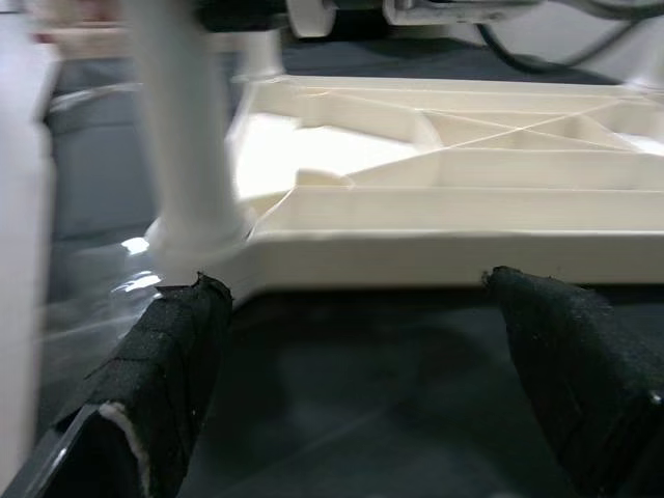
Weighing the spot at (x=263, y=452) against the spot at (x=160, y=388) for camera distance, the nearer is the spot at (x=160, y=388).
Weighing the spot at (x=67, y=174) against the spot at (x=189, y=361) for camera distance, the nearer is the spot at (x=189, y=361).
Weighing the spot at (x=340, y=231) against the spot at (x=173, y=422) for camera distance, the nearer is the spot at (x=173, y=422).
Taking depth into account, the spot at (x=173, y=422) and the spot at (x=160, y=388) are 0.8 centimetres apart.
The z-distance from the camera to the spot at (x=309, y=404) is 17.9 centimetres.
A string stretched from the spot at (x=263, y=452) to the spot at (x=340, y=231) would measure 9.1 centimetres.
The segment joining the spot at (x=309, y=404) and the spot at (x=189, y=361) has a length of 11.6 centimetres.
